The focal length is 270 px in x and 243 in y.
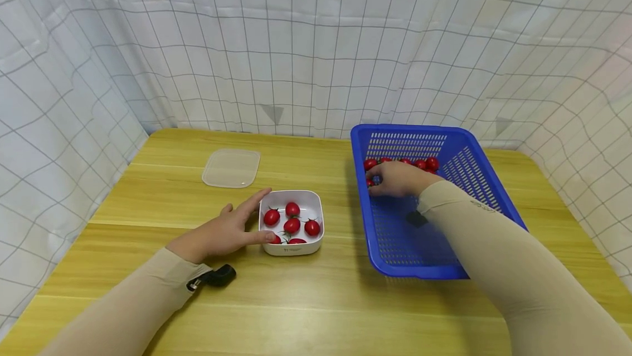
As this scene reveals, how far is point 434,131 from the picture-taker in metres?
0.594

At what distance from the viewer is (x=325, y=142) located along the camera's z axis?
0.705 meters

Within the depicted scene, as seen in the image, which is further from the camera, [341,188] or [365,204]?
[341,188]

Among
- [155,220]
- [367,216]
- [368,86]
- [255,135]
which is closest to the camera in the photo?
[367,216]

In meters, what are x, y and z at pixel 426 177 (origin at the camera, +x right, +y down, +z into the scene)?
(0.198, -0.001, 0.477)

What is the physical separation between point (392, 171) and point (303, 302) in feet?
0.974

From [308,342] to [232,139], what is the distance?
526 millimetres

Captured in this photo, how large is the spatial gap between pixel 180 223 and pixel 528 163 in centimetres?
85.2

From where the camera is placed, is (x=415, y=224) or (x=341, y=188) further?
(x=341, y=188)

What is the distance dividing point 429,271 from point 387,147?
0.316 m

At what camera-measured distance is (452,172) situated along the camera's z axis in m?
0.596

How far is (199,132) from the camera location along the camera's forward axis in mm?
695

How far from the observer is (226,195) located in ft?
1.827

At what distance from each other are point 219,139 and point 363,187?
419mm

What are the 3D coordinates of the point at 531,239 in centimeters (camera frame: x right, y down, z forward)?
(25.4, 7.9, 30.9)

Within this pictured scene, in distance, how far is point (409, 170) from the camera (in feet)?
1.617

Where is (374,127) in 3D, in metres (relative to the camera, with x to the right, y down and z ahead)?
(0.129, -0.121, 0.587)

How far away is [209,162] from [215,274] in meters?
0.292

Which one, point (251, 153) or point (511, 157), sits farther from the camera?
point (511, 157)

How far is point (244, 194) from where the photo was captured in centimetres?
56.5

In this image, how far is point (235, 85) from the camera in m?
0.605

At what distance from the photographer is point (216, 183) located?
57.8 centimetres

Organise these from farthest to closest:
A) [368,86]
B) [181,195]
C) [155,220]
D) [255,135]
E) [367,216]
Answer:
[255,135] → [368,86] → [181,195] → [155,220] → [367,216]
